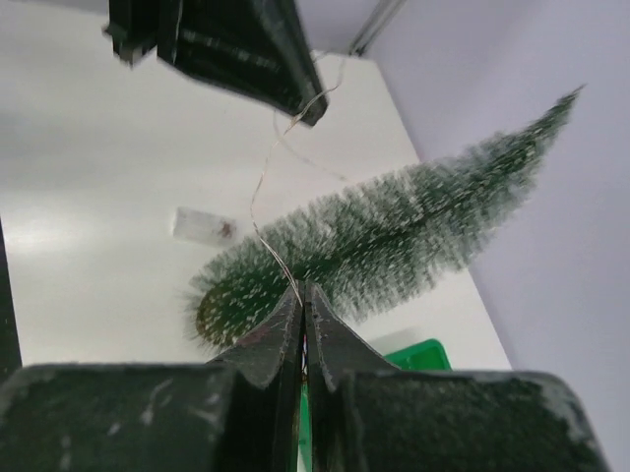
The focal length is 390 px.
distance from camera to point (5, 165) (centimetres): 41.8
estimated depth of point (609, 451) (centimetres): 60.8
point (394, 213) camera distance (centimetres): 28.7
point (263, 254) depth from viewpoint (centimetres): 34.6
